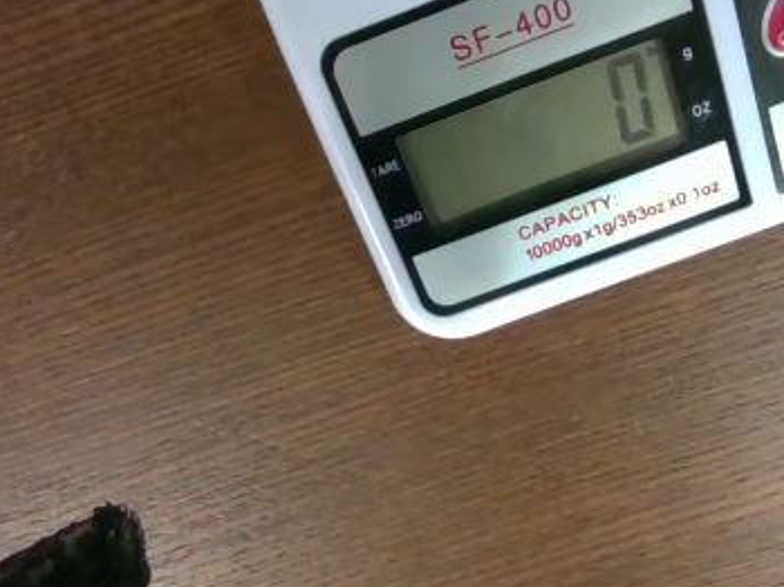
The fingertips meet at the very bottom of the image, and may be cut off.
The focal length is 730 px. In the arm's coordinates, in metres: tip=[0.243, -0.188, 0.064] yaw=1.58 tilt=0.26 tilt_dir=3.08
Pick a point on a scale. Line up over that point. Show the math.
Scale: at (614, 79)
Where the gripper would land: (488, 387)
Gap right in the picture ≈ 0.023 m
Gap up in the picture ≈ 0.066 m
Picture right, in the arm's axes = (cos(yaw), sin(yaw)) = (cos(1.58), sin(1.58)) = (-0.009, 1.000)
Picture up, in the arm's axes = (-sin(yaw), cos(yaw)) = (-1.000, -0.009)
Move = gap right × picture right + gap up × picture up = 0.023 × (-0.009, 1.000) + 0.066 × (-1.000, -0.009) = (-0.066, 0.022) m
New position = tip + move = (0.243, -0.188) + (-0.066, 0.022) = (0.177, -0.166) m
Length of the move = √((-0.066)² + 0.022²) = 0.070 m
Lined up before the move (within 0.02 m)? 0.070 ≥ 0.02, so no
